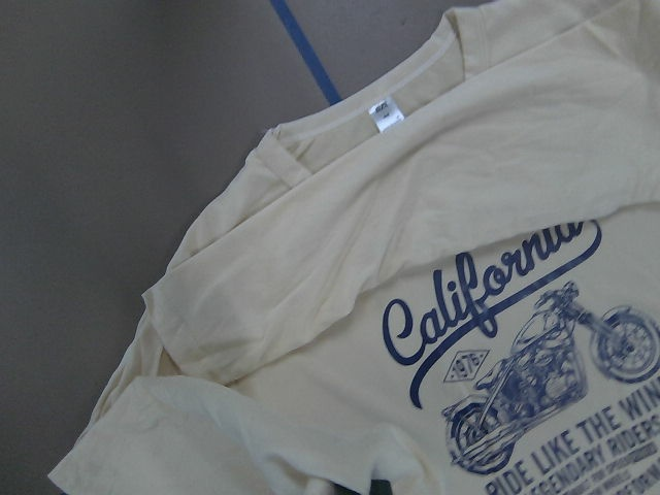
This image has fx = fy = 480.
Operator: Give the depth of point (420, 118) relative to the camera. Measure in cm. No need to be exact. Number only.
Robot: 36
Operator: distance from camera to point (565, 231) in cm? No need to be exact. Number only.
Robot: 35
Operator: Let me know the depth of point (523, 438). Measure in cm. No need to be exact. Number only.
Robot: 35
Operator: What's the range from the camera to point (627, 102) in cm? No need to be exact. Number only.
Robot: 36
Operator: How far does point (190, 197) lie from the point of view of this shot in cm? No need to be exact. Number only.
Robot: 37
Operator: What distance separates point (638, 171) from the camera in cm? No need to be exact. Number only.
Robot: 35
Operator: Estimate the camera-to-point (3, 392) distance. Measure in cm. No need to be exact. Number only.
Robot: 37
